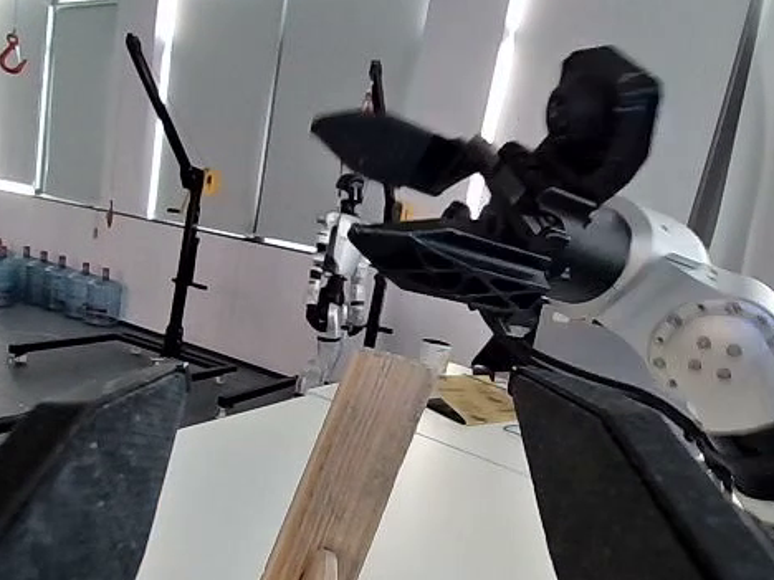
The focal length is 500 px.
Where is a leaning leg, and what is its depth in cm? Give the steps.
Location: (343, 516)
Opposite edges: (284, 517), (367, 550)
Apparent span = sqrt((367 - 284)**2 + (550 - 517)**2) = 89 px
Actual span ~ 2.6 cm
Distance from the camera = focal length * actual span / apparent span = 500 * 2.6 / 89 = 14.6 cm
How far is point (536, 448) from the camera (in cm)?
9.0
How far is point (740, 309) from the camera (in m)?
0.231
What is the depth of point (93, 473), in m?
0.065
